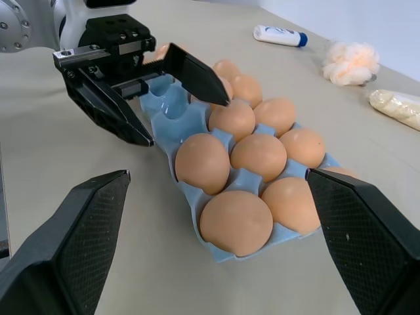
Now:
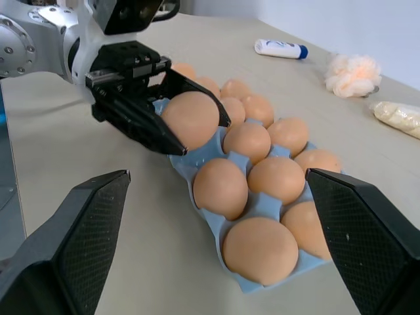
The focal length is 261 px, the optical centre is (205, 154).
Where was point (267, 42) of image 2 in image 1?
[266, 29]
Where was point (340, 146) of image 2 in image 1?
[331, 131]
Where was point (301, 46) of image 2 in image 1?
[301, 34]
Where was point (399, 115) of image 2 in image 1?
[395, 103]
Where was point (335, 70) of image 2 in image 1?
[333, 58]
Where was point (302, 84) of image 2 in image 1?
[298, 71]
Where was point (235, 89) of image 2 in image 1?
[226, 70]
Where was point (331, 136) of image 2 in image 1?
[322, 122]
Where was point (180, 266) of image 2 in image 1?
[156, 237]
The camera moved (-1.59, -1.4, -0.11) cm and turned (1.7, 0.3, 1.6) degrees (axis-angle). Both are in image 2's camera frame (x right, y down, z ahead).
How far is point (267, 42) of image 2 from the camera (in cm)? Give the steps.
In image 1: (266, 29)
Lens distortion: small
With the camera's turn undone = (266, 29) rotated by (-1.7, -0.3, -1.6) degrees = (260, 37)
Parallax in x = 260 - 267 = -7 px, too small to triangulate
Estimated depth ≈ 60.3 cm
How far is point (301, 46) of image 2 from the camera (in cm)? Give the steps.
In image 1: (301, 34)
Lens distortion: small
With the camera's turn undone = (301, 34) rotated by (-1.7, -0.3, -1.6) degrees = (295, 41)
Parallax in x = 295 - 301 = -6 px, too small to triangulate
Estimated depth ≈ 62.8 cm
